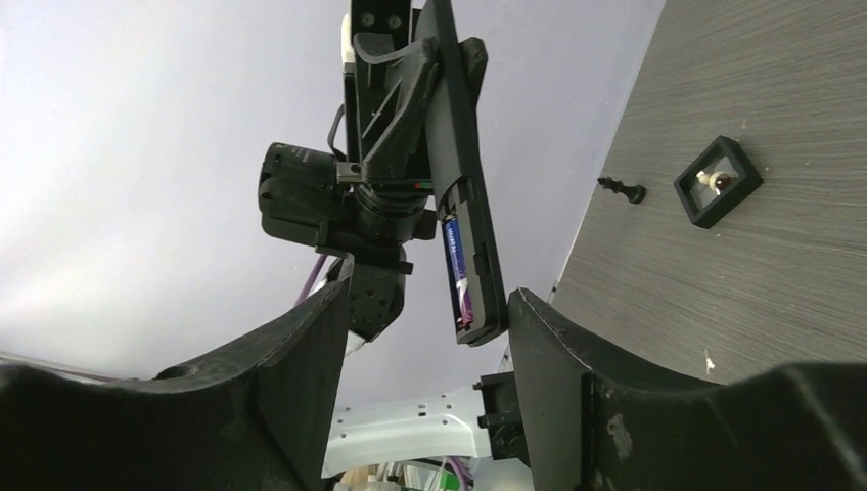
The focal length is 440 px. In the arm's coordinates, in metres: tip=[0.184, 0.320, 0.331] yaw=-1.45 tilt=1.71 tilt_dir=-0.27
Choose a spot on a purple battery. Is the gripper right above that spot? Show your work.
Purple battery: pixel (450, 224)
Going straight down, the gripper lands at: (466, 310)
Error right in the picture: about 0.016 m, ignoring height (the point only appears left of the landing spot because of the viewpoint)
Error up in the picture: about 0.027 m
Picture right, in the arm's axes = (cos(yaw), sin(yaw)) = (cos(-1.45), sin(-1.45)) = (0.121, -0.993)
Picture up, in the arm's axes = (-sin(yaw), cos(yaw)) = (0.993, 0.121)
Move = error right * picture right + error up * picture up = 0.016 * (0.121, -0.993) + 0.027 * (0.993, 0.121) = (0.029, -0.013) m
Target = tip + move = (0.184, 0.320) + (0.029, -0.013) = (0.213, 0.307) m
Distance to move = sqrt(0.029^2 + (-0.013)^2) = 0.032 m
Lined up (within 0.02 m)? 0.032 >= 0.02, so no
